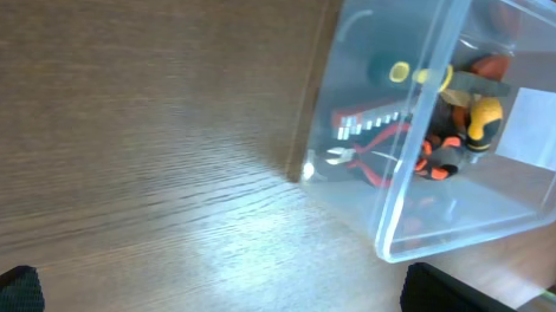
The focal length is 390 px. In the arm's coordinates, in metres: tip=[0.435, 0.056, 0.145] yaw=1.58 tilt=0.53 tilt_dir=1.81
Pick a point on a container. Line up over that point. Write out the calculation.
Container: pixel (432, 26)
Spot straight below the gripper: (88, 127)
Gap right in the picture ≈ 0.191 m
Gap up in the picture ≈ 0.057 m
Picture right, in the arm's axes = (cos(yaw), sin(yaw)) = (cos(1.58), sin(1.58)) = (-0.009, 1.000)
Picture up, in the arm's axes = (-sin(yaw), cos(yaw)) = (-1.000, -0.009)
Move = gap right × picture right + gap up × picture up = 0.191 × (-0.009, 1.000) + 0.057 × (-1.000, -0.009) = (-0.059, 0.190) m
Target = tip + move = (0.435, 0.056) + (-0.059, 0.190) = (0.376, 0.246) m
Distance to move = √((-0.059)² + 0.190²) = 0.199 m
Lined up before moving (within 0.02 m)? 0.199 ≥ 0.02, so no
